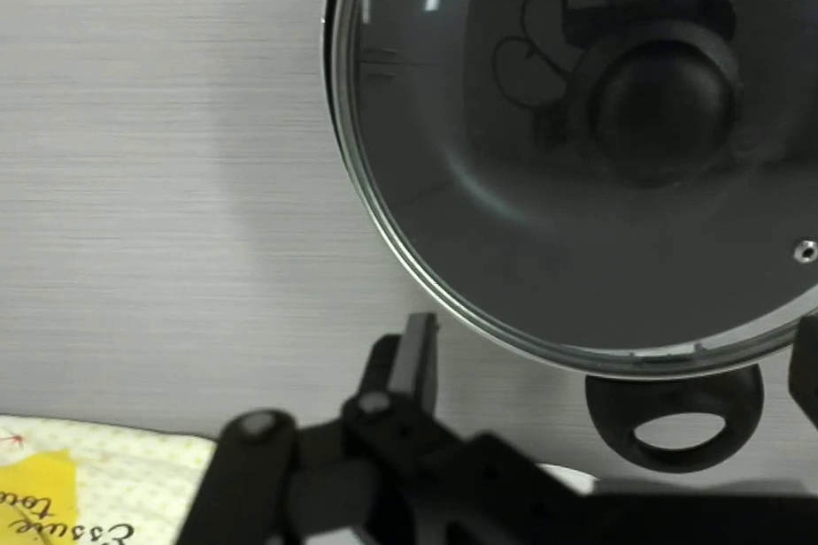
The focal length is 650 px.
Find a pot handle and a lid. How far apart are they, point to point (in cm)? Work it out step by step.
Pot handle: pixel (675, 395), depth ≈ 33.3 cm
Lid: pixel (630, 246), depth ≈ 35.4 cm
Gap across the image ≈ 8.0 cm
Depth gap = 35.4 - 33.3 = 2.1 cm
Straight-line distance = √(gap across the image² + depth gap²) = √(8.0² + 2.1²) = 8.3 cm
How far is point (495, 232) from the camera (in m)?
0.35
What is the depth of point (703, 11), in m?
0.33
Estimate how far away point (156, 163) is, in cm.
40.7
